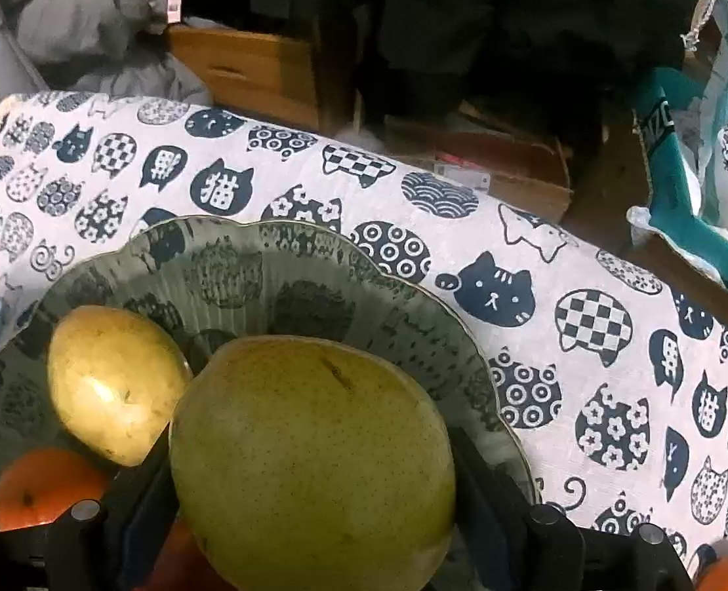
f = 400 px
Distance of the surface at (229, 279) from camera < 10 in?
Yep.
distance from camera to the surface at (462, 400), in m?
Approximately 0.132 m.
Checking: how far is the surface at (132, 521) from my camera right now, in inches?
Approximately 2.4 in.
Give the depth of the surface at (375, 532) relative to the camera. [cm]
Approximately 6.9 cm.
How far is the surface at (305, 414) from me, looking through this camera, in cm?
Approximately 7.5 cm.
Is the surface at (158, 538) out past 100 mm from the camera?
Nope.
